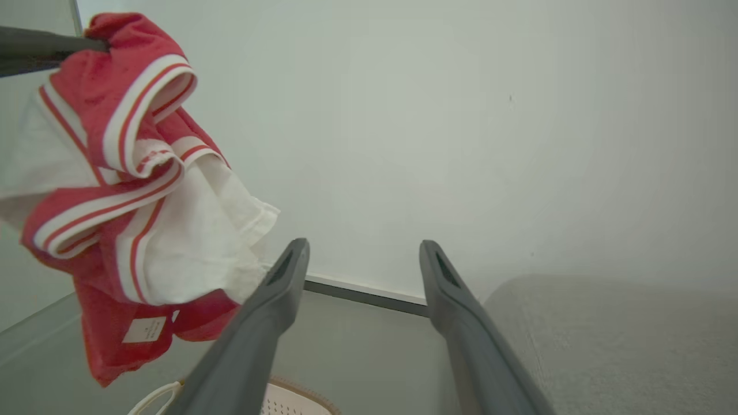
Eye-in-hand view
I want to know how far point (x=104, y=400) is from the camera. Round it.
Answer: 22in, roughly.
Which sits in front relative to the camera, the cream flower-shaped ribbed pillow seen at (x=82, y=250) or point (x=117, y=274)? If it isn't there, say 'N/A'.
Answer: N/A
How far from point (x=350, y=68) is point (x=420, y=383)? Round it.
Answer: Somewhere around 29in.
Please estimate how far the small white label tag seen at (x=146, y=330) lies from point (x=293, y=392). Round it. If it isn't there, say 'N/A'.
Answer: Looks like 12in.
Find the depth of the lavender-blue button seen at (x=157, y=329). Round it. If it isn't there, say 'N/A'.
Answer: N/A
